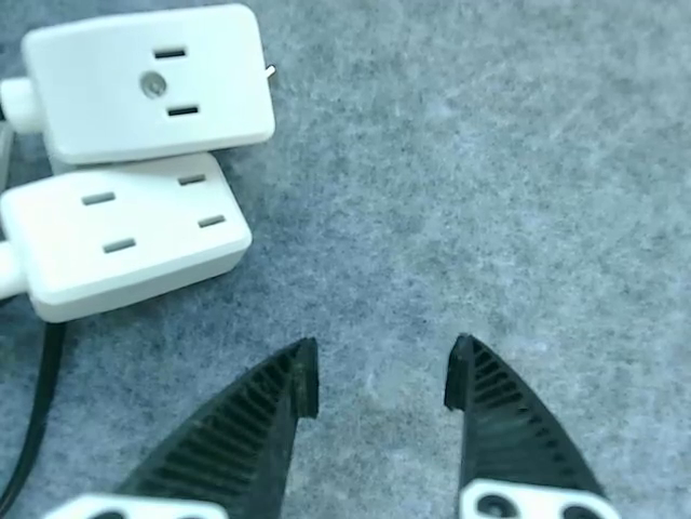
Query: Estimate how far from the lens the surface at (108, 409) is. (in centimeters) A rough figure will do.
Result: 15 cm
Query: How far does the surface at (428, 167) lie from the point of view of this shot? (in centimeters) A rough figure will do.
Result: 16 cm
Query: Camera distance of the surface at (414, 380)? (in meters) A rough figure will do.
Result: 0.16 m
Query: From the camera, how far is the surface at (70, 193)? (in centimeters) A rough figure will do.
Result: 12 cm
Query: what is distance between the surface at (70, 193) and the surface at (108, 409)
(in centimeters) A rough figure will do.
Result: 7 cm
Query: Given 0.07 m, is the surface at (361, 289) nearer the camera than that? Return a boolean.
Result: false
